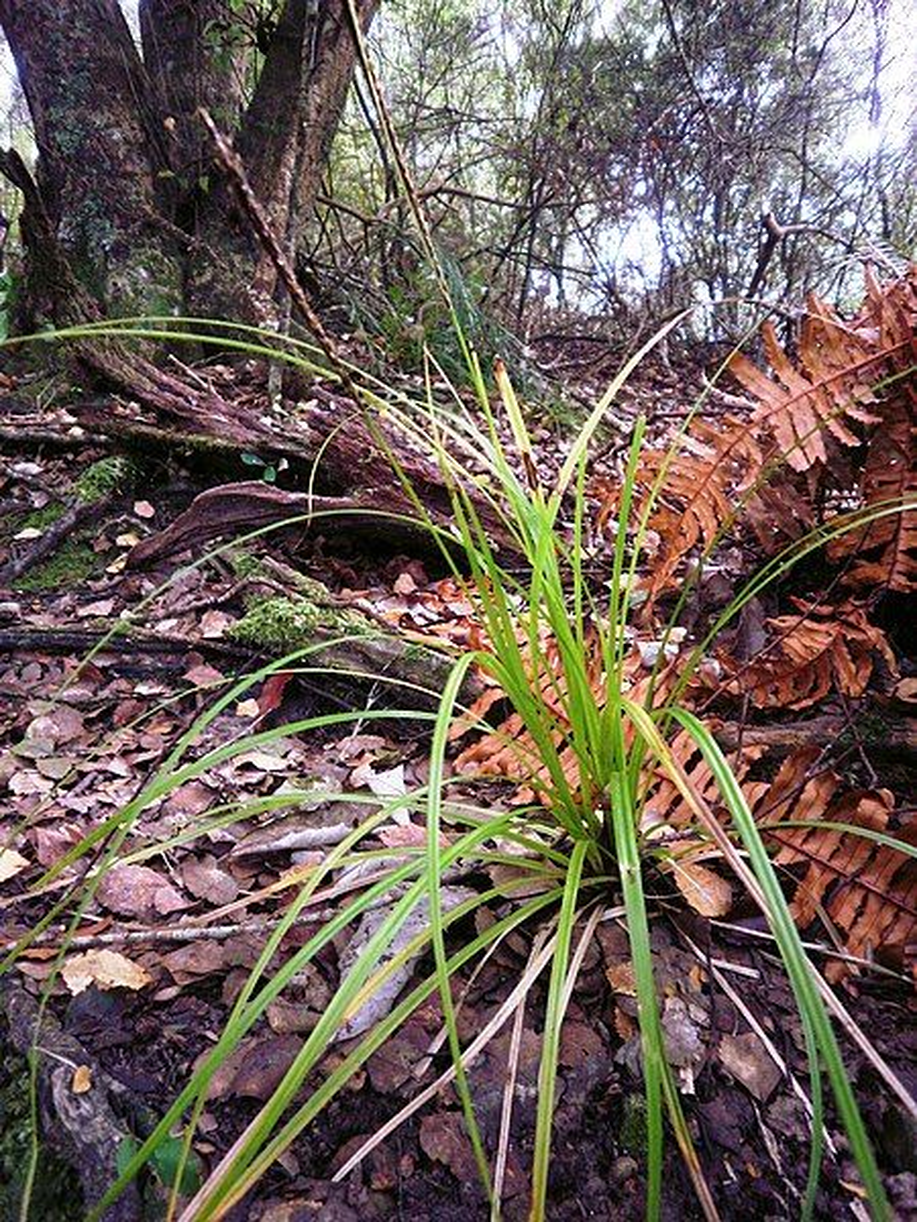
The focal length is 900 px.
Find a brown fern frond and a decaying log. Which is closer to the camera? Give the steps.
Brown fern frond: at (810, 658), depth ≈ 69.8 cm
Decaying log: at (267, 512), depth ≈ 108.9 cm
Comparison: 69.8 < 108.9
Closer to the camera: brown fern frond
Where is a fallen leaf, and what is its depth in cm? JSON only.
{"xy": [386, 958], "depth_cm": 60.3}
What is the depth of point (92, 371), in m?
1.19
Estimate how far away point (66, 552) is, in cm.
116.1
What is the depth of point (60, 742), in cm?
84.0
